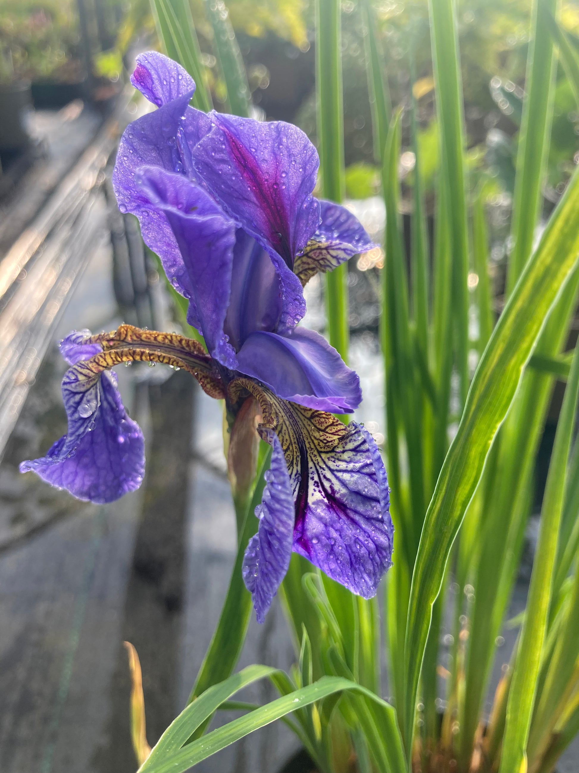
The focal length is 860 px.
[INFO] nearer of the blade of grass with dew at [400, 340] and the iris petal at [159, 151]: the iris petal
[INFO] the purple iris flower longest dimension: 10.2 cm
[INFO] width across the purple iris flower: 6.1 cm
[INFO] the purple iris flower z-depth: 16.5 cm
